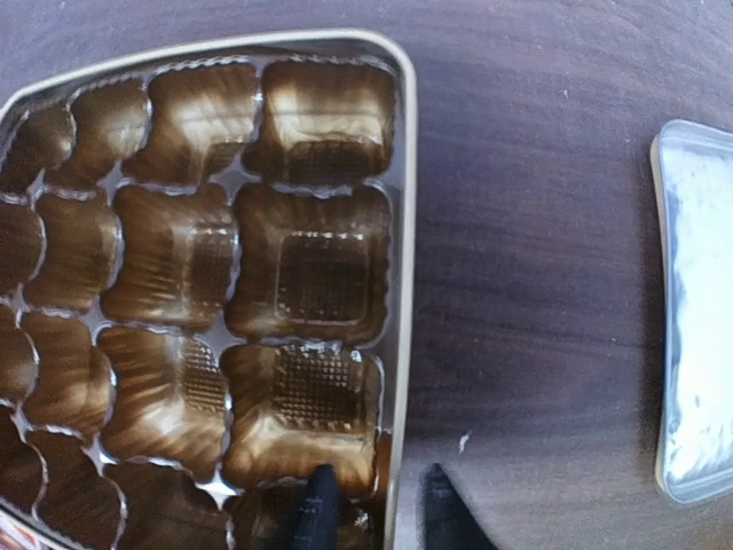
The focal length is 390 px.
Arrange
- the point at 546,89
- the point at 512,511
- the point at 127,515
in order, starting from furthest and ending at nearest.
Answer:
1. the point at 546,89
2. the point at 512,511
3. the point at 127,515

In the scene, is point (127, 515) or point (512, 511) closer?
point (127, 515)

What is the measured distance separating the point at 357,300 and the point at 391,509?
0.077m

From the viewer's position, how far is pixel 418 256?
14.9 cm

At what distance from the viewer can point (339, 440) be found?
133 millimetres

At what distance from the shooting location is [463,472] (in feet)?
0.451

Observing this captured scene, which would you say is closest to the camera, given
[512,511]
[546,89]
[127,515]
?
[127,515]

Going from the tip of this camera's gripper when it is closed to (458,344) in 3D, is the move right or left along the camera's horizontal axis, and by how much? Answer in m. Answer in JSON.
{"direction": "right", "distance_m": 0.031}

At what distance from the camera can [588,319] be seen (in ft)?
0.469

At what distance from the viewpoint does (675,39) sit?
0.160 meters

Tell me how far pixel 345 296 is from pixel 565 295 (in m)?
0.088

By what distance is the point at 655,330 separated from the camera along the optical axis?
141 mm

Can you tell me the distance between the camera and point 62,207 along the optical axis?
106 millimetres

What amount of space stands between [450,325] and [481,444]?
0.161ft

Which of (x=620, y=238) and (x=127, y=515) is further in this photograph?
(x=620, y=238)

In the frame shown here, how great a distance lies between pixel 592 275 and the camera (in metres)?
0.145

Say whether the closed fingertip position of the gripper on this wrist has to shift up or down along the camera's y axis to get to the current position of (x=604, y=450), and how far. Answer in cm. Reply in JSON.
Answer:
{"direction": "down", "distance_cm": 2.3}

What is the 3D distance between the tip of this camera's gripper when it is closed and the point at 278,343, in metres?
0.068

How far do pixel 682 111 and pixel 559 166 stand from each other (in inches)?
3.88

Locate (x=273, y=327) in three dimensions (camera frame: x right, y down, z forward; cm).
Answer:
(-3.7, 2.1, 14.3)

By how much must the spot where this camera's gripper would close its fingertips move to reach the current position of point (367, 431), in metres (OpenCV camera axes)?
(-0.004, 0.004, 0.043)

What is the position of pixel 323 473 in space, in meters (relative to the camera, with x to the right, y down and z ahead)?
(-0.013, 0.053, 0.093)

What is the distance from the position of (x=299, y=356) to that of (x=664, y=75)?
0.240 meters

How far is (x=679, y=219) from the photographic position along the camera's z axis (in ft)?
0.466

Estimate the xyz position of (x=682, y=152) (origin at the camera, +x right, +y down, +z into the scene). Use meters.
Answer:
(0.156, -0.060, 0.146)

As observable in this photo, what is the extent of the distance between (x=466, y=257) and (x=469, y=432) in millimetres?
69

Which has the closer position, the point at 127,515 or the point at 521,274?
the point at 127,515
